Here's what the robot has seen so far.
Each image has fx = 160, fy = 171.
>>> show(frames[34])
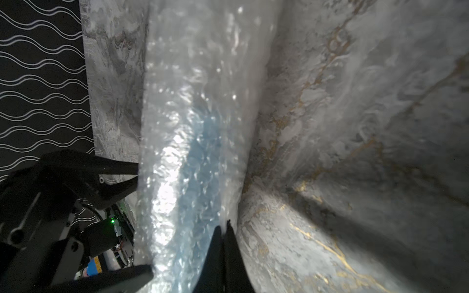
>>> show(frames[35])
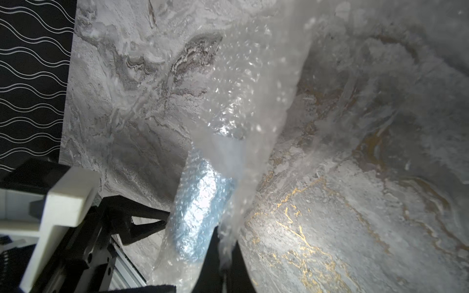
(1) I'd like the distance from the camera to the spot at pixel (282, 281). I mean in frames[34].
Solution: 11.7 cm.
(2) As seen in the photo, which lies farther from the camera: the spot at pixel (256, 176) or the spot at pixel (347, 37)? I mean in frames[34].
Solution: The spot at pixel (256, 176).
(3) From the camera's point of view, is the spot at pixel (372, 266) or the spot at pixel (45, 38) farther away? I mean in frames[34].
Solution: The spot at pixel (45, 38).
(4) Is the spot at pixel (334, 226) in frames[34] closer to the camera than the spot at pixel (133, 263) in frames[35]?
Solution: Yes.
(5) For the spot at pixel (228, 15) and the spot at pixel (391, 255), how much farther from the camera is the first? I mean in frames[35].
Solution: 6.5 cm.
